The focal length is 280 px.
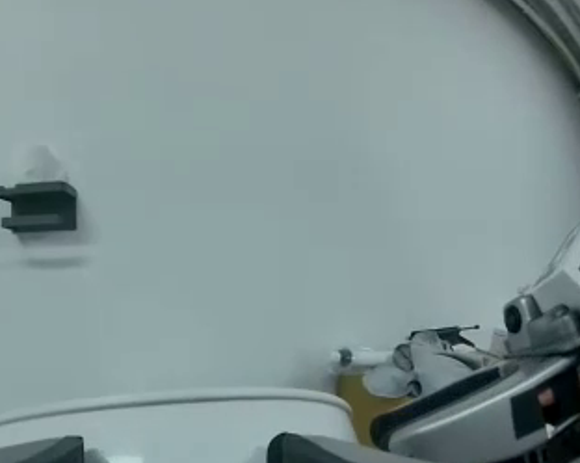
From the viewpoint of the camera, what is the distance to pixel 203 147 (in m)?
0.681

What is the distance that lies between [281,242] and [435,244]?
1.871ft

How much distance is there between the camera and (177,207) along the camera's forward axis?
0.642 meters

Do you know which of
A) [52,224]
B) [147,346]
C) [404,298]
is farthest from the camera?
[404,298]

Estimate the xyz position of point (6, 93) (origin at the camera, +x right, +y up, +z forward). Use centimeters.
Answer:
(-66.0, 41.7, 47.3)

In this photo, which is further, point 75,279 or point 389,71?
point 389,71

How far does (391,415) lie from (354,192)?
2.406 feet

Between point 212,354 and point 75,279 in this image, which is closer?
point 75,279

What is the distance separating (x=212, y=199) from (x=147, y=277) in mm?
249

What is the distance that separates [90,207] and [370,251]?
77.0 cm

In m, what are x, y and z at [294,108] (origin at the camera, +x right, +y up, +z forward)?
(0.024, 0.334, 0.796)

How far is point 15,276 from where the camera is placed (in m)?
0.452

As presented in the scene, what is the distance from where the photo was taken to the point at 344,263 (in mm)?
829

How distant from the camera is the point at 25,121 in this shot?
0.494m

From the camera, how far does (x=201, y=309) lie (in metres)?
0.648

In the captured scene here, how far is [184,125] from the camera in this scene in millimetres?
666

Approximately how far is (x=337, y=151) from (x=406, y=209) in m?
0.287

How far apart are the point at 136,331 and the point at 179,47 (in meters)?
0.755

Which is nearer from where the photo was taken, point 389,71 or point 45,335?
point 45,335

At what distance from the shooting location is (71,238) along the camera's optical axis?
52.6 centimetres

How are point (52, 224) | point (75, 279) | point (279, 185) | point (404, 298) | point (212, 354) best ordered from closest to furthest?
point (52, 224)
point (75, 279)
point (212, 354)
point (279, 185)
point (404, 298)

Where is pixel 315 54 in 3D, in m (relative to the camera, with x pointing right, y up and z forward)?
(0.100, 0.526, 0.848)

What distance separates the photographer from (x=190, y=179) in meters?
0.661
